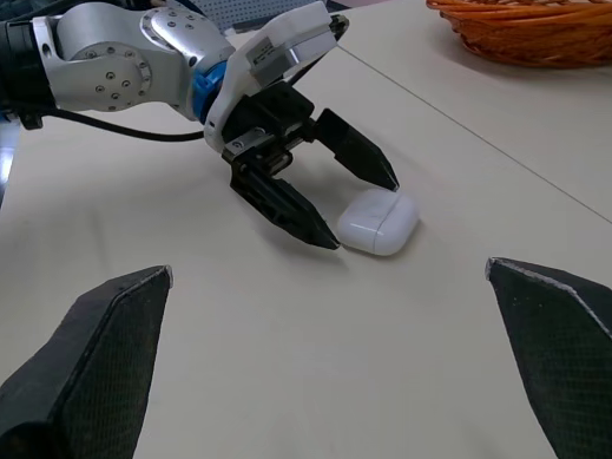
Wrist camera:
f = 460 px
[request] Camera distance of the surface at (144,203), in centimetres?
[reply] roughly 34.4 centimetres
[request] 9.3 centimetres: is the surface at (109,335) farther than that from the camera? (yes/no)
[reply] no
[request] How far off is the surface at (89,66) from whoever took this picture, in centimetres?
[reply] roughly 29.2 centimetres
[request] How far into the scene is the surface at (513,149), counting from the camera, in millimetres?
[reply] roughly 373 millimetres
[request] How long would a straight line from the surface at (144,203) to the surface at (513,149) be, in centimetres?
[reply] roughly 29.4 centimetres
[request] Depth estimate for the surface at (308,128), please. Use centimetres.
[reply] roughly 31.7 centimetres
